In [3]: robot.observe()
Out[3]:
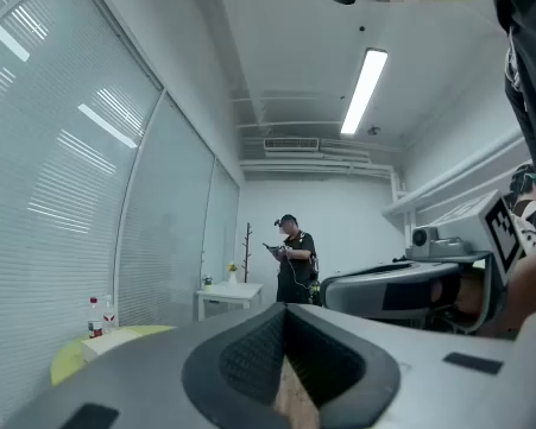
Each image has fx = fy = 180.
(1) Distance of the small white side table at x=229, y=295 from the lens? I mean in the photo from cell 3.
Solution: approximately 5.7 feet
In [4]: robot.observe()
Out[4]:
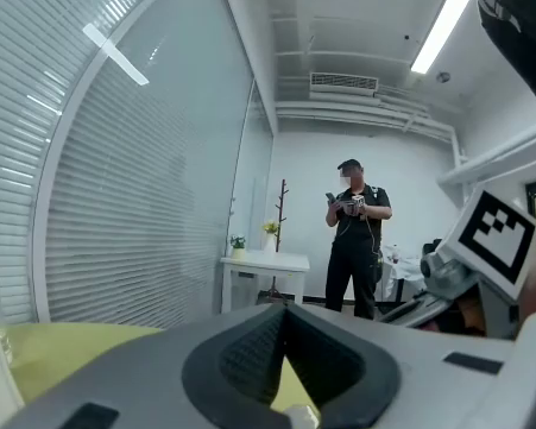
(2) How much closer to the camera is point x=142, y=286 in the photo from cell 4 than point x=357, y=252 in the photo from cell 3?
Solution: 7.9 feet
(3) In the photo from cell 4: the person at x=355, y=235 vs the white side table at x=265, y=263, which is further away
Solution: the person
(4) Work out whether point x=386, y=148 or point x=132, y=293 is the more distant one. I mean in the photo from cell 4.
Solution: point x=386, y=148
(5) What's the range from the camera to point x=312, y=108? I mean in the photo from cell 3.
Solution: approximately 8.3 feet
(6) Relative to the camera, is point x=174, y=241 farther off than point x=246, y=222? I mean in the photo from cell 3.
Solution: nope
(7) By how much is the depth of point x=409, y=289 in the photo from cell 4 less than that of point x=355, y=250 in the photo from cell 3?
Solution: 3.2 feet
